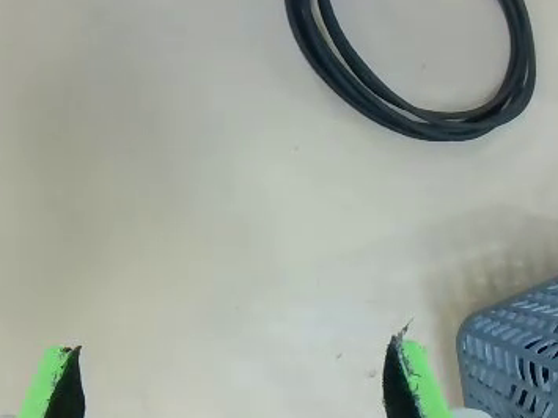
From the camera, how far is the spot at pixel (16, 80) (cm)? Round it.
Roughly 30cm from the viewpoint.
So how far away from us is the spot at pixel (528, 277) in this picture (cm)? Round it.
Depth: 37cm.
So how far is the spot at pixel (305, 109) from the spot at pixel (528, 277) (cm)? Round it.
Roughly 19cm.
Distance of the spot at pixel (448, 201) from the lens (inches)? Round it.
Estimated at 14in.
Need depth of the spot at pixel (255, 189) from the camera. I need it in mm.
The camera is 329mm from the spot at pixel (255, 189).
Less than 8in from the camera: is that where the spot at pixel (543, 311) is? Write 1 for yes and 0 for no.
0
